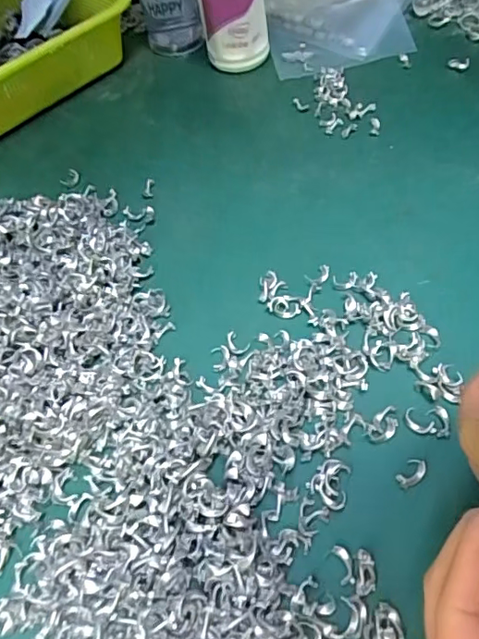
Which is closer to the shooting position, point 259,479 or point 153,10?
point 259,479

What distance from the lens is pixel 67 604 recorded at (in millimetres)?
296

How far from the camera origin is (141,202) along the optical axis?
0.47m

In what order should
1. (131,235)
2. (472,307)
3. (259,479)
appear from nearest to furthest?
1. (259,479)
2. (472,307)
3. (131,235)

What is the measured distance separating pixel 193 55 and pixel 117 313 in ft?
1.17

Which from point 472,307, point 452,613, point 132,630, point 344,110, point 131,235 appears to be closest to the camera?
point 452,613

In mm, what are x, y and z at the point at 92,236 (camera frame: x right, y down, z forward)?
(-115, -66, 428)

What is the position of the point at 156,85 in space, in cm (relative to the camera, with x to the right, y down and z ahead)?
(-8.9, -25.1, 56.7)

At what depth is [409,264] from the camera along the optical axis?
15.43 inches

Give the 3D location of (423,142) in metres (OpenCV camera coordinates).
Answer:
(0.166, -0.159, 0.465)

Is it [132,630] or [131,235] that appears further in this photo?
[131,235]

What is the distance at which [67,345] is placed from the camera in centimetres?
37.8

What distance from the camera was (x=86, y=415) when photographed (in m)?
0.35

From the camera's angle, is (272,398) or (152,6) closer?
(272,398)

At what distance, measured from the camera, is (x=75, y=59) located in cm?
55.7

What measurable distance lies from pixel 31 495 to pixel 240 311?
17.4cm

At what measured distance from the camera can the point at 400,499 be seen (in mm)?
304

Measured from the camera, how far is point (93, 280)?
1.299ft

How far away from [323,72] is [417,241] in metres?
0.24

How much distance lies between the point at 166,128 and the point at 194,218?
0.13m

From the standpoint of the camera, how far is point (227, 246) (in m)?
0.43

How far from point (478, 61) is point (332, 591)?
1.669ft

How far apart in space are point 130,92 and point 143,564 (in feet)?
1.51
